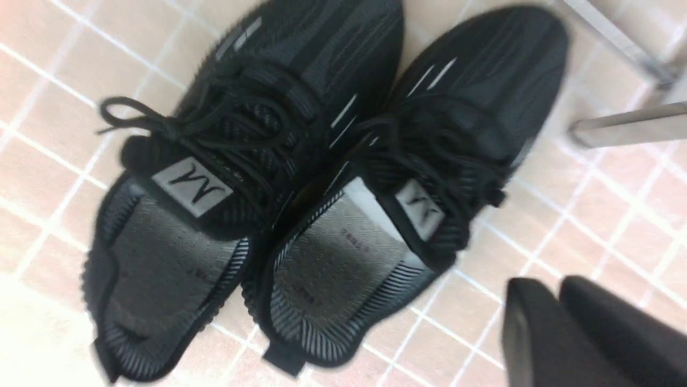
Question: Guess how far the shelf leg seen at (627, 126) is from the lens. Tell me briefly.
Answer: About 296 mm from the camera.

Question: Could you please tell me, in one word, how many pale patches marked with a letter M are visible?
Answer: Two

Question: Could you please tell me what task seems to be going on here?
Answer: The gripper seems to be approaching a pair of shoes on the floor, perhaps to pick up or arrange them.

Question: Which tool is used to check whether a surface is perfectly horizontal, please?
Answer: A spirit level

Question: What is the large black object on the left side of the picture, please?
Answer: It is a black lace-up shoe.

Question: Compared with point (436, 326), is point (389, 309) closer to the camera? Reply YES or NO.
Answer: YES.

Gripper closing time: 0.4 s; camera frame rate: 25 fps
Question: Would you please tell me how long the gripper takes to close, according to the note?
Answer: The gripper takes 0.4 s to close.

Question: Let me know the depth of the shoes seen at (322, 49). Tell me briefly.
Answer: About 268 mm from the camera.

